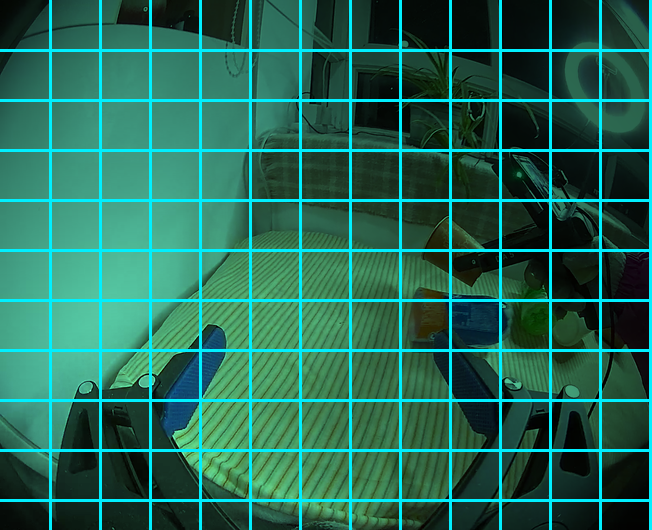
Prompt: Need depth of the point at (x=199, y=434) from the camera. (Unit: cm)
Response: Depth: 16.6 centimeters.

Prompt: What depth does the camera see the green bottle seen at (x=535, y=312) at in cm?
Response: I'd say 27.1 centimeters.

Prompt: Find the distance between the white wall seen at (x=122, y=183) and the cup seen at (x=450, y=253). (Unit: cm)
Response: Looks like 41.4 centimeters.

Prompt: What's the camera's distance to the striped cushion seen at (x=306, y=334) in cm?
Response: About 29.5 centimeters.

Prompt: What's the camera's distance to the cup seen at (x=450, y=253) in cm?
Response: Estimated at 29.0 centimeters.

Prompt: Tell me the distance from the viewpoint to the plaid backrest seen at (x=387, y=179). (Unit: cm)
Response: It's roughly 41.3 centimeters from the lens.

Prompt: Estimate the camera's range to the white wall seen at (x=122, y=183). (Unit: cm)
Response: Roughly 21.1 centimeters.

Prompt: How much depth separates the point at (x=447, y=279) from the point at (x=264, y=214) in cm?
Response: 9.2 centimeters behind.

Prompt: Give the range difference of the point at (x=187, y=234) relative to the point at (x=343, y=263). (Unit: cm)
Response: Something like -9.4 centimeters.

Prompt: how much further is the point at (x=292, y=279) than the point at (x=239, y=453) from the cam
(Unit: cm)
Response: About 23.0 centimeters further away.

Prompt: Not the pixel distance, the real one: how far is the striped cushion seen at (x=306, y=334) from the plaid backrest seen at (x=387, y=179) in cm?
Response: They're about 29.2 centimeters apart.

